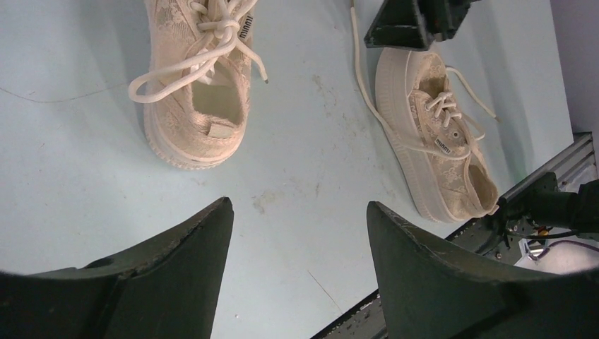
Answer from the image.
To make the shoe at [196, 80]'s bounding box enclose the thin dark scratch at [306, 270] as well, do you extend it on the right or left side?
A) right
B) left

A

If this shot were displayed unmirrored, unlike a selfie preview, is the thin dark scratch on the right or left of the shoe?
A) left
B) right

B

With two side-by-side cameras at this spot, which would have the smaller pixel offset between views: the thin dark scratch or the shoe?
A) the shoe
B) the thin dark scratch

B

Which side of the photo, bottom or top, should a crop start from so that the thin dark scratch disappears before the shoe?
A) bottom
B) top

A

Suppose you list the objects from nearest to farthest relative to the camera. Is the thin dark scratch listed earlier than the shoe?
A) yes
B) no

B

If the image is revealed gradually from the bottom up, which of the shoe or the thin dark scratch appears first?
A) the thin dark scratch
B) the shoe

A

